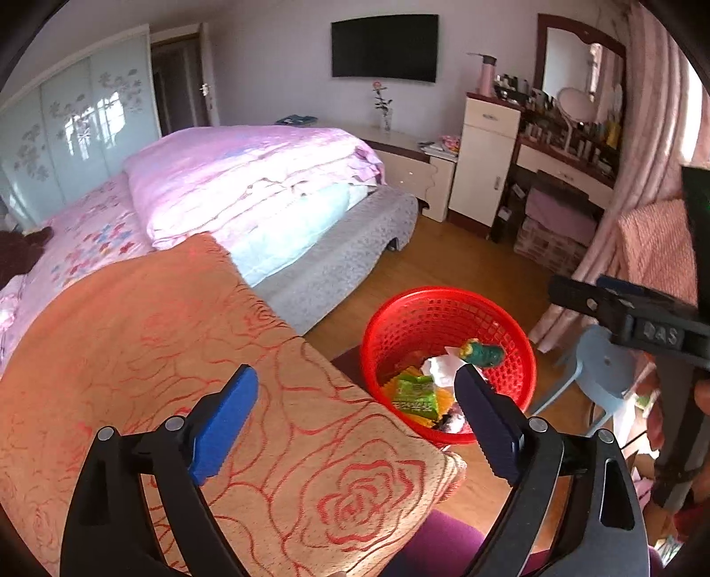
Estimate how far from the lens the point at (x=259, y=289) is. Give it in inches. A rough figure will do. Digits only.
30
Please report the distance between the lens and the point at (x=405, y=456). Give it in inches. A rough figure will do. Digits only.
6
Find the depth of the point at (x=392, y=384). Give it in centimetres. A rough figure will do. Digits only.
32
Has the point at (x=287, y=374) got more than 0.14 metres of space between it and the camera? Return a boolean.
true
